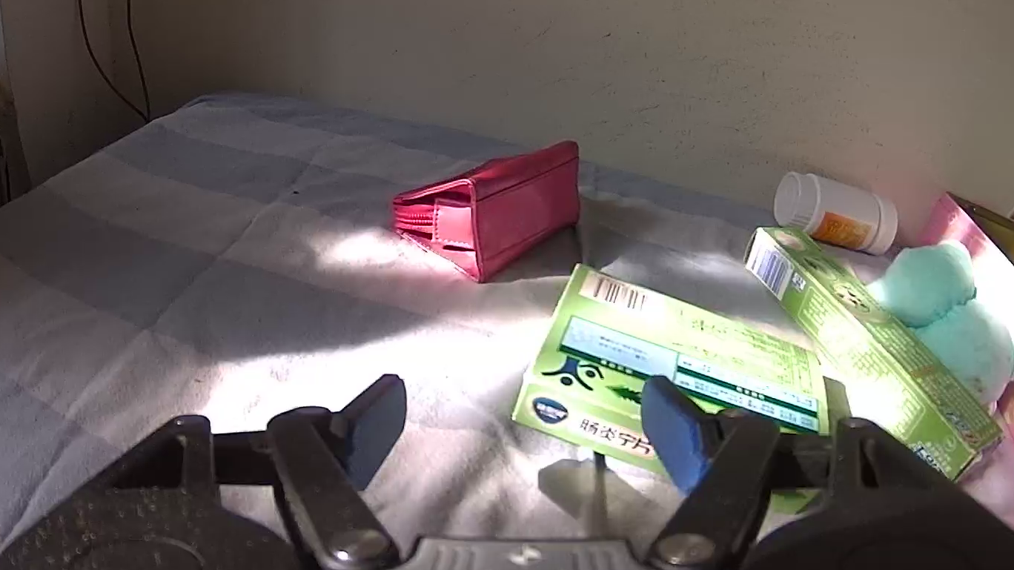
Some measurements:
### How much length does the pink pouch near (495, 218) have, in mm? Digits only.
101

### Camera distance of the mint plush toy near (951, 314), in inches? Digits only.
9.3

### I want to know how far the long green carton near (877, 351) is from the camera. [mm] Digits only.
235

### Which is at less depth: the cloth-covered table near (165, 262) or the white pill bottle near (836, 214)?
cloth-covered table

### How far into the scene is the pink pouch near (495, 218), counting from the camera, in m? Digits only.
0.278

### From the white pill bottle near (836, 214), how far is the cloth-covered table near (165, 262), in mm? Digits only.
455

